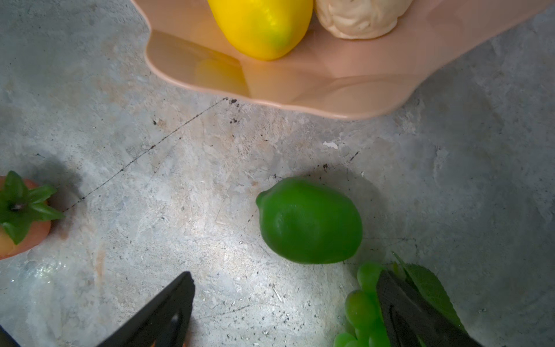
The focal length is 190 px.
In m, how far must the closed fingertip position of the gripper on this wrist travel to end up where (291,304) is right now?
0.073

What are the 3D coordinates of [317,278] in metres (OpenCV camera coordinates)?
(0.024, 0.077, 0.149)

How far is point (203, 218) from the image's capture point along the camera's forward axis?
15.8 centimetres

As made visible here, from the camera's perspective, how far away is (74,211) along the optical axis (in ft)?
0.551

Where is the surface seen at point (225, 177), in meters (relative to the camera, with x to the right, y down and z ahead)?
(-0.049, 0.006, 0.158)

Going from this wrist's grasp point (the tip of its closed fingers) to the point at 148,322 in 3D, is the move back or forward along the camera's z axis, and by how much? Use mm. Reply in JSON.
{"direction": "back", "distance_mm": 30}

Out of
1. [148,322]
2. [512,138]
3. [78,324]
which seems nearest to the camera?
[148,322]

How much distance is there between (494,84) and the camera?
0.145 meters

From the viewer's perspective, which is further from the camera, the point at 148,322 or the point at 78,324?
the point at 78,324

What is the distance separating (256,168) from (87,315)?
0.602ft

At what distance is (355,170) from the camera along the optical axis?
15.0 cm

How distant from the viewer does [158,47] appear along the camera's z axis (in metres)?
0.101

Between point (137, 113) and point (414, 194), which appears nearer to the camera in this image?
point (414, 194)

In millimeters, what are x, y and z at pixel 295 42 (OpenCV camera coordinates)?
(6, -70, 114)

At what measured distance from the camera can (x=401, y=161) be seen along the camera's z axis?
0.485 ft

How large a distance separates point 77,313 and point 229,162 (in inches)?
6.93

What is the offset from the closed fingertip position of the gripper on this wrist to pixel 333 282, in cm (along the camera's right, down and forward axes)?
(3.7, 2.9, 5.4)

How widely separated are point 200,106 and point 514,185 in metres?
0.245

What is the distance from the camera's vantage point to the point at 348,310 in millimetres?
117

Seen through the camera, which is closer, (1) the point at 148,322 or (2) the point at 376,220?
(1) the point at 148,322

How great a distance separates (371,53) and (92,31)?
0.775 feet

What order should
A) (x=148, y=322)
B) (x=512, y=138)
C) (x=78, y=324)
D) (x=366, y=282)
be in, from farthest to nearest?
(x=78, y=324) → (x=512, y=138) → (x=366, y=282) → (x=148, y=322)

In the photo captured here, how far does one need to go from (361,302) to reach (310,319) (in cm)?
5.3

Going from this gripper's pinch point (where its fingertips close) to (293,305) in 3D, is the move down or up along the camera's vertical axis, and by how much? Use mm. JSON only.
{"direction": "down", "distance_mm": 47}

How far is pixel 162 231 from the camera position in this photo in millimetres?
161

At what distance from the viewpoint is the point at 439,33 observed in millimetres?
110
